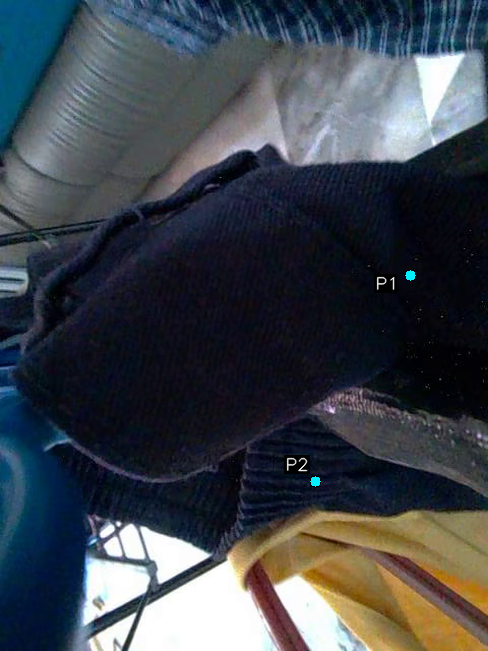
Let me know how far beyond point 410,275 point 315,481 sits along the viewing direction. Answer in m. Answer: 0.046
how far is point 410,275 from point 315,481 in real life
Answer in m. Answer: 0.065
